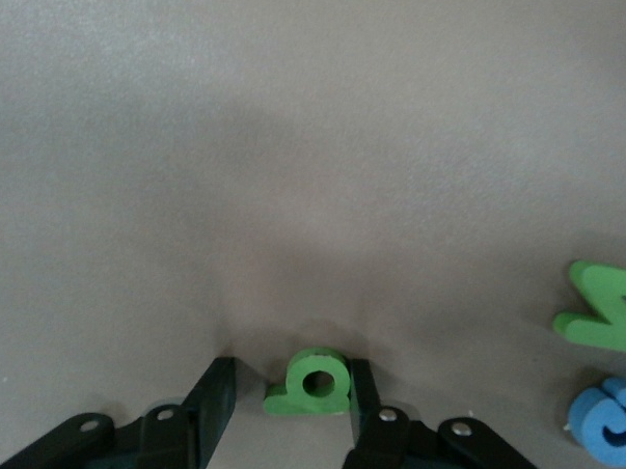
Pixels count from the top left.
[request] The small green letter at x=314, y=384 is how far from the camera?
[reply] Around 148 millimetres.
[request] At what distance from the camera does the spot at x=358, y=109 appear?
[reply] It's about 136 millimetres away.
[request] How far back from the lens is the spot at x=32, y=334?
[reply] I'd say 149 millimetres.
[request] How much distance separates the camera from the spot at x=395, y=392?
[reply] Close to 151 millimetres.
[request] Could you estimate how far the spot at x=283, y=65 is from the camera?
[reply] Roughly 135 millimetres from the viewpoint.
